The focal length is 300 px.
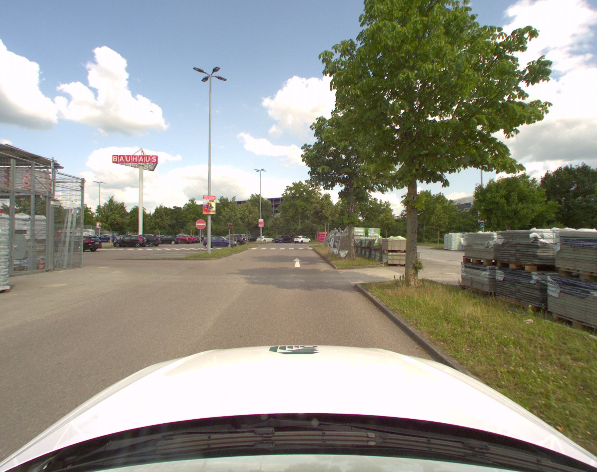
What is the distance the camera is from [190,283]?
9.09 m

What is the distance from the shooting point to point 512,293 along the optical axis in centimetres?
566

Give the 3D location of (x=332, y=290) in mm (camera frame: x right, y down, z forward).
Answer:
(893, 1434, 7889)

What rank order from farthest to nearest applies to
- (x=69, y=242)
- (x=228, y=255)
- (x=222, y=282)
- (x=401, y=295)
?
1. (x=228, y=255)
2. (x=69, y=242)
3. (x=222, y=282)
4. (x=401, y=295)

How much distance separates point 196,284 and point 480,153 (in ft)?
26.4

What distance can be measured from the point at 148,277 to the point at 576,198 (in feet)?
280

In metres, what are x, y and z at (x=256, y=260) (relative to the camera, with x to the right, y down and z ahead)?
(-2.50, 1.41, 17.42)

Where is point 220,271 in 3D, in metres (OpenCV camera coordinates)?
(-3.25, 1.46, 12.14)

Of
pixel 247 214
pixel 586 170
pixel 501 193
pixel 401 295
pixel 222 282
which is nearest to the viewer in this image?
pixel 401 295

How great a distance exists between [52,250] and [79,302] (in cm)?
744

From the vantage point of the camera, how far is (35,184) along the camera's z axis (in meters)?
12.4

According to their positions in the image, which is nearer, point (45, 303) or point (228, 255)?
point (45, 303)

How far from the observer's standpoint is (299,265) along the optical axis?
1414 centimetres

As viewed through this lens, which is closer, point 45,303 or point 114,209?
point 45,303

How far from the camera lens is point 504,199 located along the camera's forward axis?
90.4 feet

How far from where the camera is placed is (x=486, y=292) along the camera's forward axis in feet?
20.8

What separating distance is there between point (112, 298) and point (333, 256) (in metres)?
12.2

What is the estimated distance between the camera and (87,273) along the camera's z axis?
11.3m

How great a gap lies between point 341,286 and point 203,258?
446 inches

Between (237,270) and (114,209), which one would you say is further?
(114,209)

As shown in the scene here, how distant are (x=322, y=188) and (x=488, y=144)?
34.5 feet

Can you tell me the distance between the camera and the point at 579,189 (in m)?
64.8

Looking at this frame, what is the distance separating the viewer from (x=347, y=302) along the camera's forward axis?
649 centimetres
